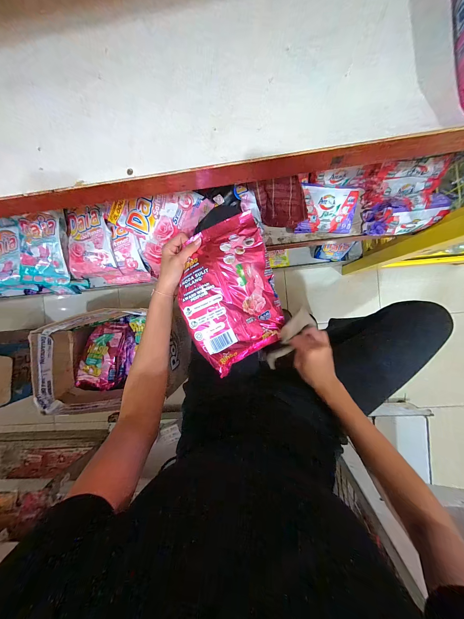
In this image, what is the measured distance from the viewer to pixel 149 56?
0.253 meters

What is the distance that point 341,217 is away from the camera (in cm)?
52.8

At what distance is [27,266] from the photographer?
618 mm

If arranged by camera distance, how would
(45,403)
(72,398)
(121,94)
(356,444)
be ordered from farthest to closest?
(72,398) > (45,403) > (356,444) > (121,94)

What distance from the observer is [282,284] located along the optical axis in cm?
101.8

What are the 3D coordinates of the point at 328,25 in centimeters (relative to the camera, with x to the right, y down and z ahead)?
(10.2, -30.1, 23.2)

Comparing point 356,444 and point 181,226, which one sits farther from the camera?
point 181,226

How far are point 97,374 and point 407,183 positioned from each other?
1.163m

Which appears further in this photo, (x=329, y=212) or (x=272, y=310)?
(x=329, y=212)

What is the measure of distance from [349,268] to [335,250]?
187 millimetres

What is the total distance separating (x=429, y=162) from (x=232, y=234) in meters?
0.438

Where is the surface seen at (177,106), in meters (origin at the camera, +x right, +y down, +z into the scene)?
(-0.062, -0.231, 0.249)

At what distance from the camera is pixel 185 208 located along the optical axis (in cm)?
50.4

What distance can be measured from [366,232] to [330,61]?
0.405 m

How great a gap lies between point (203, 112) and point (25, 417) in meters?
1.642

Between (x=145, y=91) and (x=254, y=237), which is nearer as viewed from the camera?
(x=145, y=91)

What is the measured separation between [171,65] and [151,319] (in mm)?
336

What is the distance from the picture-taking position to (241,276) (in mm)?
376

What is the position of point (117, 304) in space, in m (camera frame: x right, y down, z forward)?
(-0.595, -0.025, 1.136)

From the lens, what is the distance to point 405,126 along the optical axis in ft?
0.736

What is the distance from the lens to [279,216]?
1.753 feet

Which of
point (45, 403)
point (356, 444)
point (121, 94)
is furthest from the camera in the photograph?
point (45, 403)

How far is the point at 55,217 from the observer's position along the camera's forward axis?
570mm
